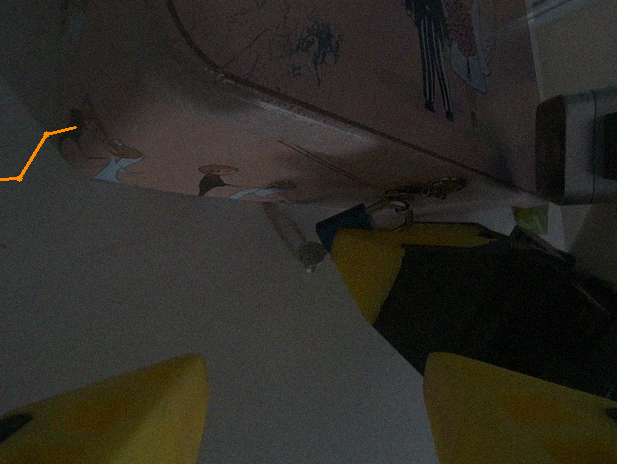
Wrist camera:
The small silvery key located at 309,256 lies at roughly 19 cm from the camera.
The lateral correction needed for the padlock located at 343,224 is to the right.
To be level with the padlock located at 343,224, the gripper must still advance 9 cm.
